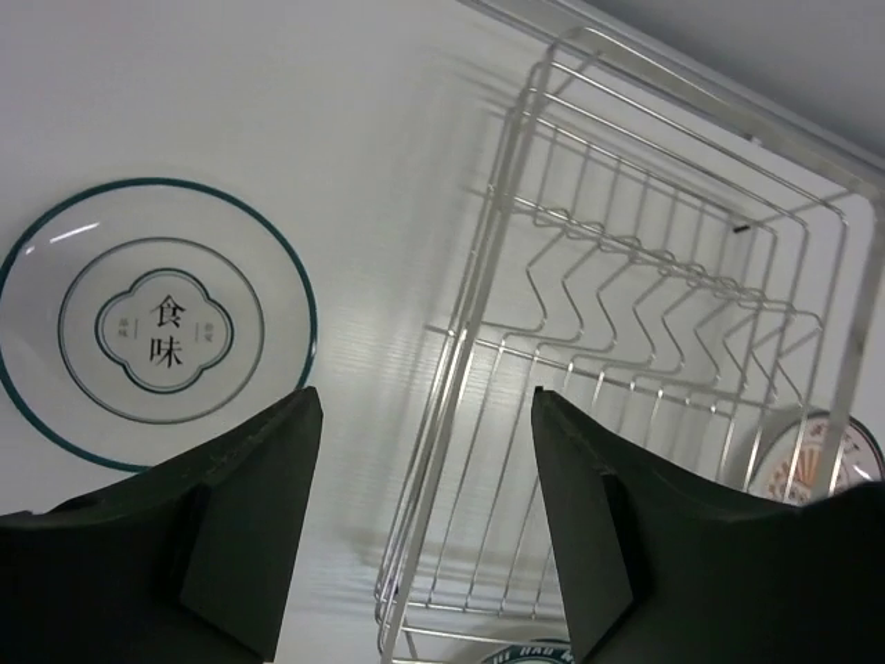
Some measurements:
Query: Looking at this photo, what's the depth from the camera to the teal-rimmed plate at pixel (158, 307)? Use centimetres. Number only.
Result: 33.8
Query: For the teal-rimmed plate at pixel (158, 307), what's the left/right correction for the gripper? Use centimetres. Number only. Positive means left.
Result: 17.4
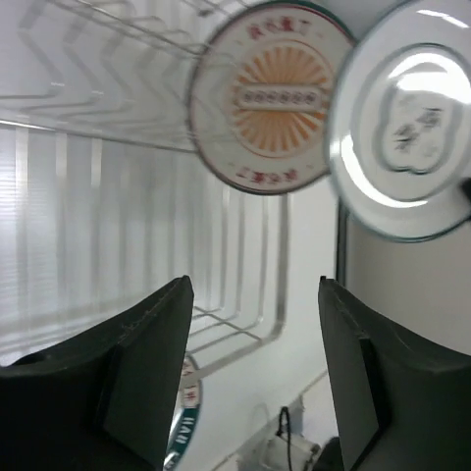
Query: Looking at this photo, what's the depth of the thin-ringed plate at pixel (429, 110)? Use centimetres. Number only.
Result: 29.0
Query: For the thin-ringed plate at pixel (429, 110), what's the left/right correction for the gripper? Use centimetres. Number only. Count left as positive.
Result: -12.8
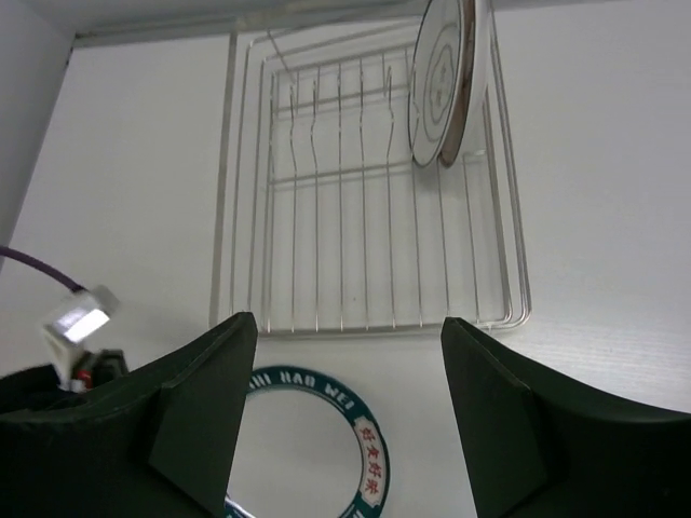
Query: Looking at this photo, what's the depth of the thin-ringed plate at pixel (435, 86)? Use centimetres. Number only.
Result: 42.1
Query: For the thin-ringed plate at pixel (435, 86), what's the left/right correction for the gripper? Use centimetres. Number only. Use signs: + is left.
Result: -8.8
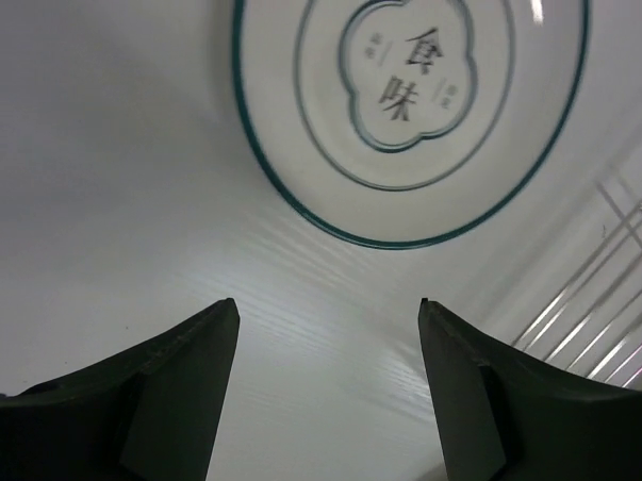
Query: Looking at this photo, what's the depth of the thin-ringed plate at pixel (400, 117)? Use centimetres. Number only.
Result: 21.0
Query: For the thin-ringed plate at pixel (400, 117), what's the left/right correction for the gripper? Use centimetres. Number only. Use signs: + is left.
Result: -3.6
